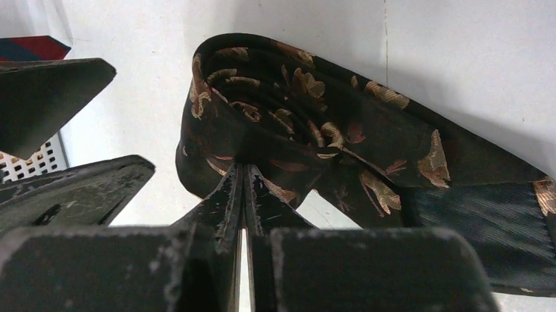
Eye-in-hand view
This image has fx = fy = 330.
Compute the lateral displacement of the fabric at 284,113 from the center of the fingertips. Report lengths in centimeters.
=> Right by 2 centimeters.
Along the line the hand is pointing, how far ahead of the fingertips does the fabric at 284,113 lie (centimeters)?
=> 4 centimeters.
